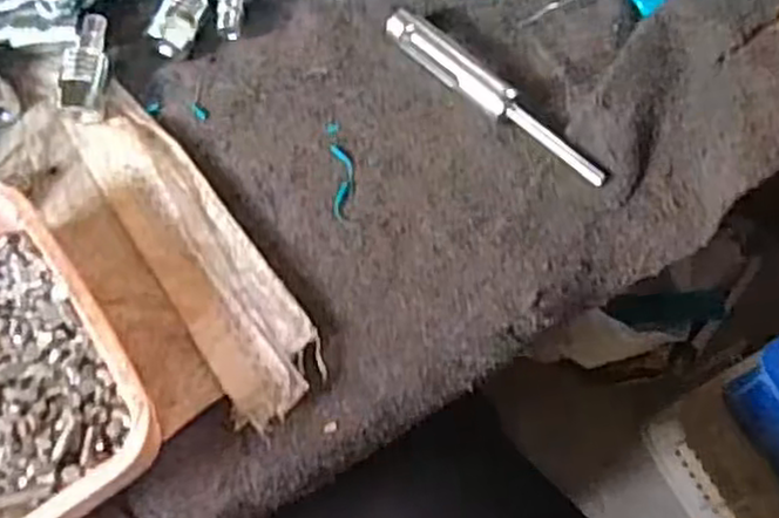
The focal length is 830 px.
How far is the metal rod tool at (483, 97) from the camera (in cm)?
39.8
